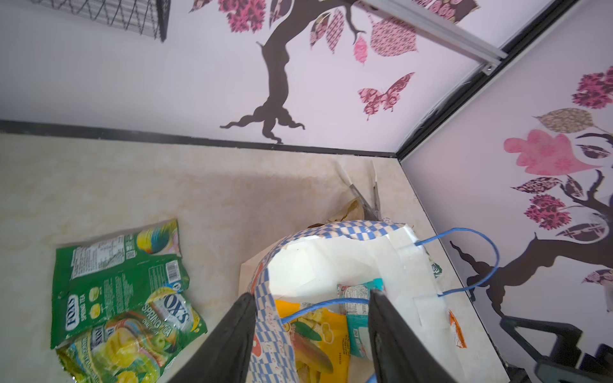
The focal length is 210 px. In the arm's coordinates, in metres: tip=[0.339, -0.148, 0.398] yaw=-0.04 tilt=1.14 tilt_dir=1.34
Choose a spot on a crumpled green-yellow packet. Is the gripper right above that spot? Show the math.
Crumpled green-yellow packet: pixel (132, 338)
Where the gripper would land: (226, 342)
Offset right in the picture ~ -0.136 m
Offset up in the picture ~ 0.003 m
Picture right, in the arm's axes = (cos(yaw), sin(yaw)) = (cos(-0.04), sin(-0.04)) = (0.999, -0.040)
Picture up, in the arm's axes = (-sin(yaw), cos(yaw)) = (0.040, 0.999)
Move = offset right * picture right + offset up * picture up = -0.136 * (0.999, -0.040) + 0.003 * (0.040, 0.999) = (-0.136, 0.008) m
Target = tip + move = (0.339, -0.148) + (-0.136, 0.008) = (0.203, -0.140) m
Distance to move = sqrt((-0.136)**2 + 0.008**2) = 0.136 m
Lined up (within 0.02 m)? 0.136 >= 0.02, so no
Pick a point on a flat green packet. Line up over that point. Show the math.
Flat green packet: pixel (116, 275)
Where the gripper would land: (226, 342)
Offset right in the picture ~ -0.192 m
Offset up in the picture ~ 0.082 m
Picture right, in the arm's axes = (cos(yaw), sin(yaw)) = (cos(-0.04), sin(-0.04)) = (0.999, -0.040)
Picture up, in the arm's axes = (-sin(yaw), cos(yaw)) = (0.040, 0.999)
Move = offset right * picture right + offset up * picture up = -0.192 * (0.999, -0.040) + 0.082 * (0.040, 0.999) = (-0.189, 0.090) m
Target = tip + move = (0.339, -0.148) + (-0.189, 0.090) = (0.150, -0.058) m
Distance to move = sqrt((-0.189)**2 + 0.090**2) = 0.209 m
Lined up to begin with (within 0.02 m)? 0.209 >= 0.02, so no
